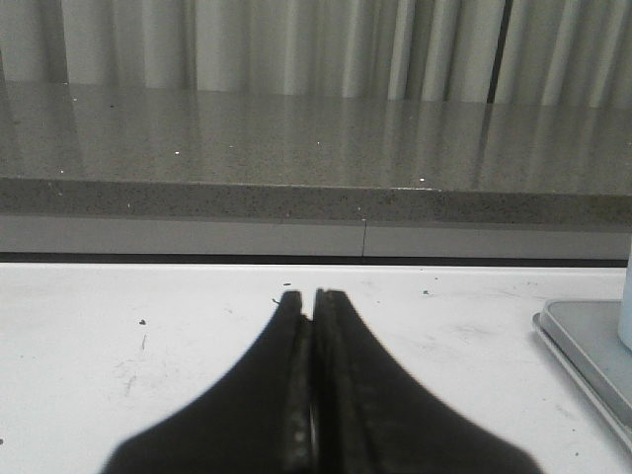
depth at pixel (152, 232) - 20.9 in
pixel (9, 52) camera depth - 39.6 in
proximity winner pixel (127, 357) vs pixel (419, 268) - pixel (127, 357)
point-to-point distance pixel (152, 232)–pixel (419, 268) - 11.9 in
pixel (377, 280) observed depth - 20.8 in
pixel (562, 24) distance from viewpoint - 42.7 in
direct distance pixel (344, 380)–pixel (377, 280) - 17.9 in
